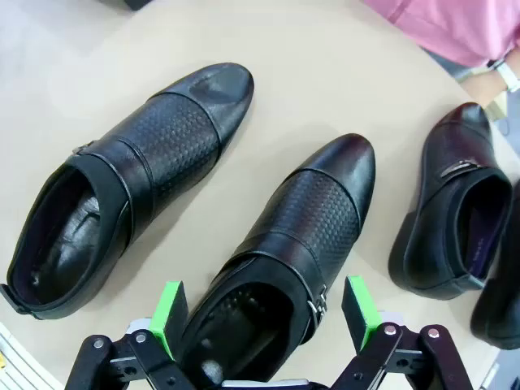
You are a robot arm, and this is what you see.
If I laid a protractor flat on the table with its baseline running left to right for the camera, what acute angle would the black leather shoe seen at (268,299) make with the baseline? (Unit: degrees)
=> 51
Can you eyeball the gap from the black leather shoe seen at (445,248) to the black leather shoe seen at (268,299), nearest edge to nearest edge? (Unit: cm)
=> 4.7
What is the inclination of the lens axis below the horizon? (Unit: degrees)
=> 77
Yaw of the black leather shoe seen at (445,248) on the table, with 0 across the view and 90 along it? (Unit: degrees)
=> 59
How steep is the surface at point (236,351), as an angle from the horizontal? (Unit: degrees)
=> 10
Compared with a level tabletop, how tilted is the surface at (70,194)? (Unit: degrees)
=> 57
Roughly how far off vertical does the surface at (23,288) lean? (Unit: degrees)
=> 31
